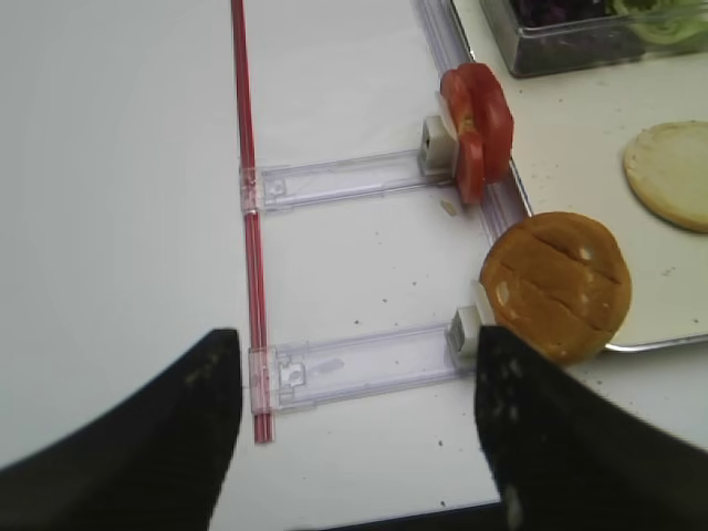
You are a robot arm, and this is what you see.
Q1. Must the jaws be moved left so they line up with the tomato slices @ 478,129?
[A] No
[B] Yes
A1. [A]

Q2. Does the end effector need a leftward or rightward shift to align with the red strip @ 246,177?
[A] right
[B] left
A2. [B]

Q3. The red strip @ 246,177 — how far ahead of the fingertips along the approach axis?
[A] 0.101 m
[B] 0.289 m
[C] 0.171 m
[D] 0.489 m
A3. [B]

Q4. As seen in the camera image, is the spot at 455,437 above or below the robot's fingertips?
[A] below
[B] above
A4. [A]

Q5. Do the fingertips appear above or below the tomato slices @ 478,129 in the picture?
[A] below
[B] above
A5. [A]

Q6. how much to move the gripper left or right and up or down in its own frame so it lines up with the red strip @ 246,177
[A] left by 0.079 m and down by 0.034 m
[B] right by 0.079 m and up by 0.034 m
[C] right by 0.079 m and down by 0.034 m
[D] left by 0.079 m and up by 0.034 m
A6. [A]

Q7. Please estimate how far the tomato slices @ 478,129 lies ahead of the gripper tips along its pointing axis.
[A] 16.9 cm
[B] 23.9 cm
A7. [B]

